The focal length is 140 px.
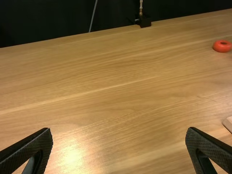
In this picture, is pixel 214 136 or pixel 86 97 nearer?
pixel 214 136

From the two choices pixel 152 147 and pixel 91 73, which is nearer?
pixel 152 147

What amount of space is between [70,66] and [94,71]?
0.078 meters

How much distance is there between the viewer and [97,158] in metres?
0.205

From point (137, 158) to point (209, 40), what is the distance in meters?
0.441

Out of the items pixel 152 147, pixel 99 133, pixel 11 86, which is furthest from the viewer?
pixel 11 86

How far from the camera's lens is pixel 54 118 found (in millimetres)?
265

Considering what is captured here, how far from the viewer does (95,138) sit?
230mm

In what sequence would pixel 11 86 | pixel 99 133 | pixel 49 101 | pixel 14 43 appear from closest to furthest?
pixel 99 133
pixel 49 101
pixel 11 86
pixel 14 43

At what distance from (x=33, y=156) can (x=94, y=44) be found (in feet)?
1.511

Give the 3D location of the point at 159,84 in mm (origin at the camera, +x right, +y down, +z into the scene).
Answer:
(94, -4, 314)

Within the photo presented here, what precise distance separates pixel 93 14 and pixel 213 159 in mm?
568

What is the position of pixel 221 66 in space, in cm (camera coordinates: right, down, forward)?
(25.5, -4.8, 34.3)

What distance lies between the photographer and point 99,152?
0.213 meters

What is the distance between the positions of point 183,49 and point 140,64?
0.491 feet

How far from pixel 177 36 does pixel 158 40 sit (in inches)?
2.78

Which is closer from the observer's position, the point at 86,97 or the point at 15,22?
the point at 86,97

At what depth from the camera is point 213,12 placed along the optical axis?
64.8 cm

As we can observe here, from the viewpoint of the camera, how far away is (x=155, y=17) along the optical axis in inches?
27.56

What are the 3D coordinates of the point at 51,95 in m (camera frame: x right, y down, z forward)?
(-0.148, 0.020, 0.314)

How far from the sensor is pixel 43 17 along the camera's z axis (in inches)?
22.76

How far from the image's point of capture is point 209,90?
0.288 meters

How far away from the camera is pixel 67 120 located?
261 mm
